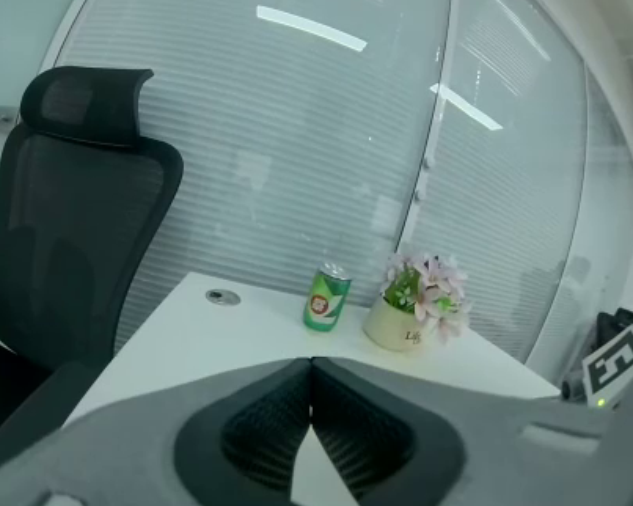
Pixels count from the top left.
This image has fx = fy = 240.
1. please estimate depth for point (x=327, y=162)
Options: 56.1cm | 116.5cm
56.1cm
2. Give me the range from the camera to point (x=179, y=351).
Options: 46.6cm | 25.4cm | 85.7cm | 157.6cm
25.4cm
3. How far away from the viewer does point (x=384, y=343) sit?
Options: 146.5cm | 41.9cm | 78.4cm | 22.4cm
41.9cm
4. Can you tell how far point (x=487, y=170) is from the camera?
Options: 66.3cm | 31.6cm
66.3cm
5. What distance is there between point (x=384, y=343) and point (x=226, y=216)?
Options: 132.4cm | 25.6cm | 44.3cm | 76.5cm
44.3cm
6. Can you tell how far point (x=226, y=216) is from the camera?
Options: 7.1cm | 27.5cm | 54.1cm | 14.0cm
54.1cm
